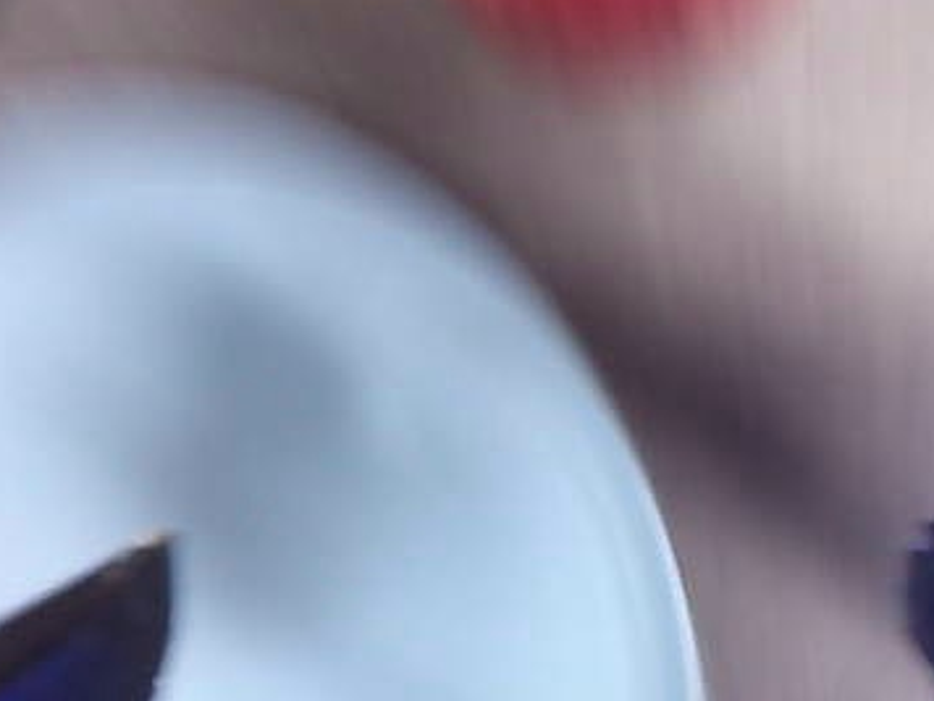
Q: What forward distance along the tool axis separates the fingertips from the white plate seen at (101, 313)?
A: 117 millimetres ahead.
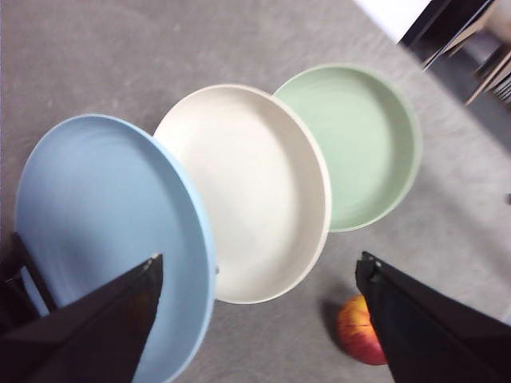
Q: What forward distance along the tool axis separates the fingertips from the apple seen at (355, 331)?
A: 187 millimetres ahead.
